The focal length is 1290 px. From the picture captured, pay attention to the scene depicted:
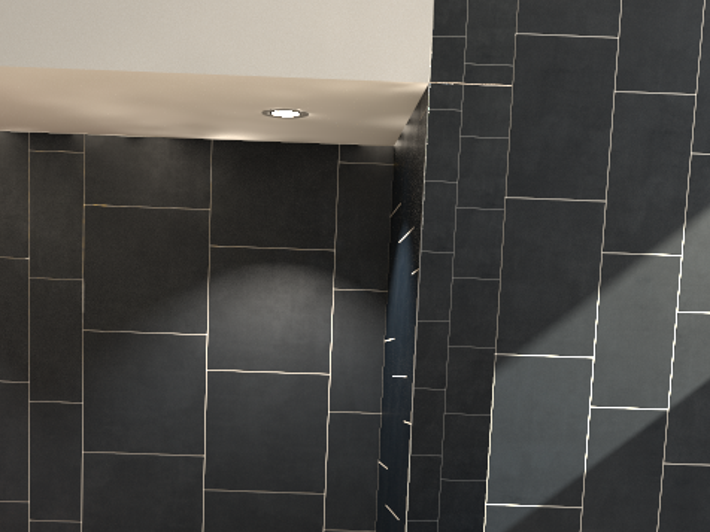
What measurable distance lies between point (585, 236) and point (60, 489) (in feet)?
8.90

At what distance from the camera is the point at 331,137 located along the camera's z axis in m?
6.08

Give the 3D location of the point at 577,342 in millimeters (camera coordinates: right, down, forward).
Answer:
(825, 283, 4911)

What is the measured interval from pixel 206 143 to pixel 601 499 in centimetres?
251

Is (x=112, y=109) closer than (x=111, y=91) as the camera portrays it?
No

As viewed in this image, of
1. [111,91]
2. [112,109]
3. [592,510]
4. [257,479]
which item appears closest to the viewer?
[592,510]

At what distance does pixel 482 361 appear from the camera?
488 cm

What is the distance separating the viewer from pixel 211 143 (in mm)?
6180

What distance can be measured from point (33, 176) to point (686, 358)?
3039 mm

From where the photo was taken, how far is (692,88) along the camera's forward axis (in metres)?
5.01

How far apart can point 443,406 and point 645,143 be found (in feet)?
3.84

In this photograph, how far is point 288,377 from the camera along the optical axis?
20.1 ft

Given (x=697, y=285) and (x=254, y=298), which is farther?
(x=254, y=298)

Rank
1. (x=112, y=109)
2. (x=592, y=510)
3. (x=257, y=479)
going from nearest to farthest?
(x=592, y=510) < (x=112, y=109) < (x=257, y=479)

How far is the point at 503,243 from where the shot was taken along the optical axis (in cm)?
492

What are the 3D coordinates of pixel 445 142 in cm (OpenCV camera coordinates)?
(32, -42, 494)

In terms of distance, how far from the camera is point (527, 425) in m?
4.88

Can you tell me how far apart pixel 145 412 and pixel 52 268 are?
0.77 m

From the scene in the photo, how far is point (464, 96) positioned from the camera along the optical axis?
4951mm

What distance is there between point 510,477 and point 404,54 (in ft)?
5.12

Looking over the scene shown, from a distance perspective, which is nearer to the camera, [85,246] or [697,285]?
[697,285]

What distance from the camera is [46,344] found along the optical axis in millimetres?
6057

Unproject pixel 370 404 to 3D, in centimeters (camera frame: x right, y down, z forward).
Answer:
(8, 64, 613)
